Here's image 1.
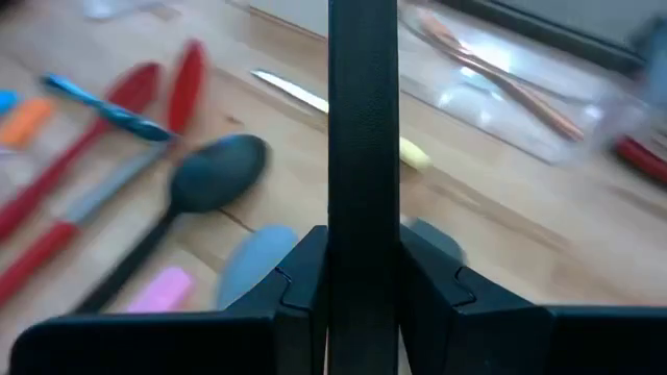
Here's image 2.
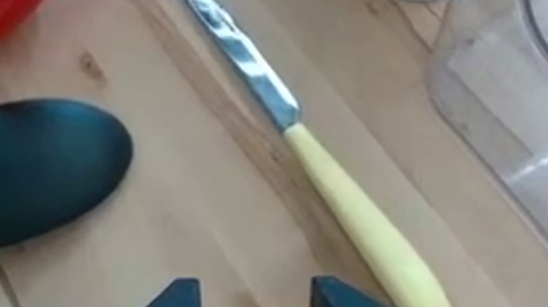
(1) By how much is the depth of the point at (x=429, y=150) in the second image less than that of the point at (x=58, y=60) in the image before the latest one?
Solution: 9.3 cm
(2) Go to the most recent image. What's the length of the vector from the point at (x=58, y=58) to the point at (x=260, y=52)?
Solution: 9.9 cm
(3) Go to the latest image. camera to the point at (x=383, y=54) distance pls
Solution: 32.8 cm
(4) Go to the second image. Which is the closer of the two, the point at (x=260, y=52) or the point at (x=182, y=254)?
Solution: the point at (x=182, y=254)
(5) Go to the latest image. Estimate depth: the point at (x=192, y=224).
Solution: 27.9 cm
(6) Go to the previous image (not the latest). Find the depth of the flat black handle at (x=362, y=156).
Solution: 9.3 cm
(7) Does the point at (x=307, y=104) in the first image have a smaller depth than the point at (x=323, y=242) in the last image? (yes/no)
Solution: no
